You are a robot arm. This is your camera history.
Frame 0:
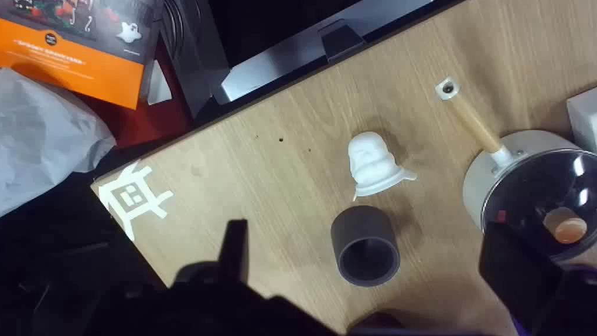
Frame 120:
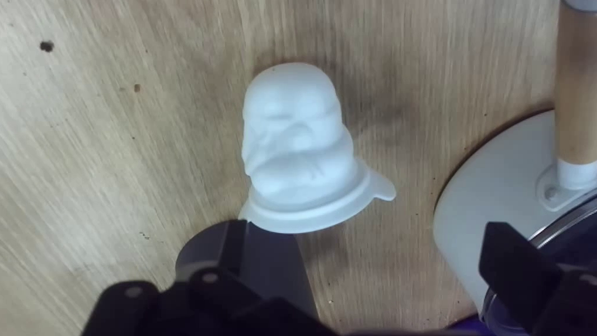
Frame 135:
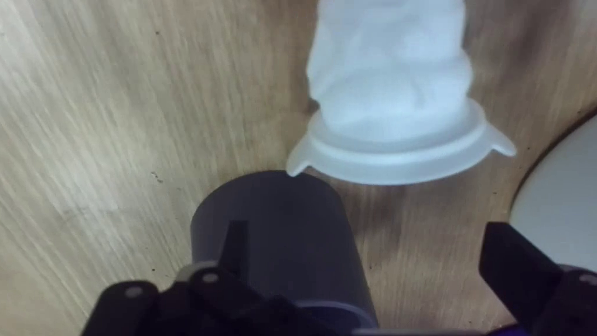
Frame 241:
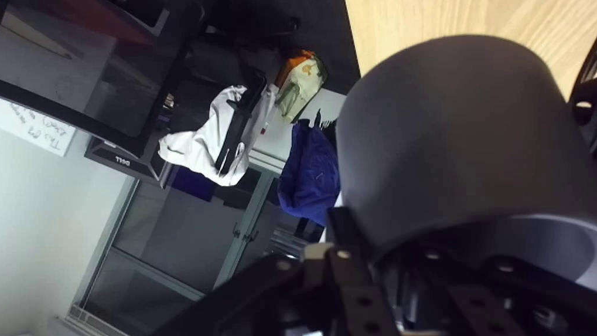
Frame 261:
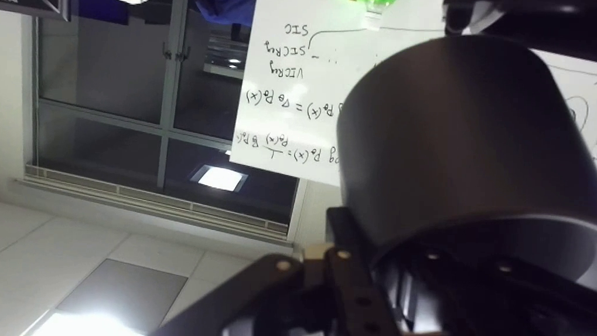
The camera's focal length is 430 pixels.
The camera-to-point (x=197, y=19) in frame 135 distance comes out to 171 millimetres.
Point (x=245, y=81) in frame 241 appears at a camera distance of 2530 millimetres.
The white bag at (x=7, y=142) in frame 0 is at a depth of 658 millimetres.
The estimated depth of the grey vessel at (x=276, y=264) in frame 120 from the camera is 272 millimetres.
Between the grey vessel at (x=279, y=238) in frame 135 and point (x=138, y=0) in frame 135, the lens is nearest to point (x=138, y=0) in frame 135.
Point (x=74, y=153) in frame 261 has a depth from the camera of 3516 millimetres.
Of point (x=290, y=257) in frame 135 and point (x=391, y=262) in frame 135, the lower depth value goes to point (x=290, y=257) in frame 135.
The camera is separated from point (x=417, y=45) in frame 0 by 557 millimetres.
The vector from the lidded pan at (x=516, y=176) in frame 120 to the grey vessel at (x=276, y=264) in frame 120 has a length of 164 millimetres.
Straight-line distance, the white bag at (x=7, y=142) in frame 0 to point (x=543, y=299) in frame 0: 751 millimetres.
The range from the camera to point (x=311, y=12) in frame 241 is 2278 millimetres.
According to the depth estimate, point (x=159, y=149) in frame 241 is 2937 millimetres from the camera.
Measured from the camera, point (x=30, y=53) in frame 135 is 168 millimetres away.
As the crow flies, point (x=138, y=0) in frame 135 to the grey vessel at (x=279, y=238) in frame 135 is 113 millimetres.
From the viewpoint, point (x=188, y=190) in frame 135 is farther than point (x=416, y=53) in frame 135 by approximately 90 millimetres.
